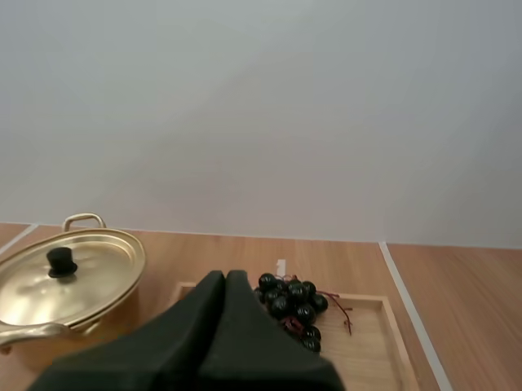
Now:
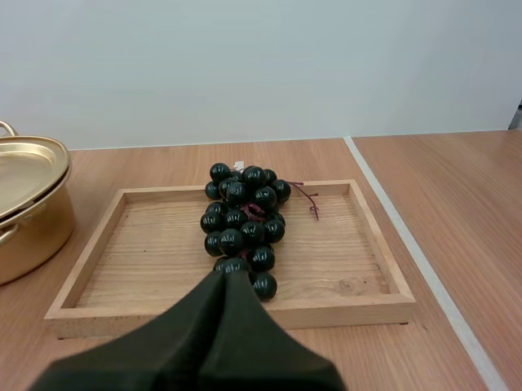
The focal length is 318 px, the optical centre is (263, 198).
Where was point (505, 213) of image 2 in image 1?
out of view
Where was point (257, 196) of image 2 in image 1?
[298, 312]
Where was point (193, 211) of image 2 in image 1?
hidden
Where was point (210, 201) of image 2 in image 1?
hidden
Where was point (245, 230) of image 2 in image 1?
hidden
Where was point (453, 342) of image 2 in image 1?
out of view
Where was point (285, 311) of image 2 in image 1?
out of view
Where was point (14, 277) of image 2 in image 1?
hidden
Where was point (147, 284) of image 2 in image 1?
out of view
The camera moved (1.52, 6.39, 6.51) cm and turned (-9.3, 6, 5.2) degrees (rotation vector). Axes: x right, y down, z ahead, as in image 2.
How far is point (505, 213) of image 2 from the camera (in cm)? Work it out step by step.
Match in image 1: out of view, so can't triangulate
Depth by eye ≈ 32.8 cm
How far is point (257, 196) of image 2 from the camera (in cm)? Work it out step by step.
Match in image 1: (298, 312)
Lens distortion: small
With the camera's turn undone = (298, 312) rotated by (9.3, -6, -5.2) degrees = (271, 254)
Shift in y = 254 − 196 = 58 px
Pixels from centre = 254 − 198 = 56 px
Depth = (focal length × move down − pixels from centre × move ahead) / shift = (318 × 6.39 − 56 × 6.51) / 58 = (2032.02 − 364.56) / 58 = 1667.46 / 58 = 28.7 cm
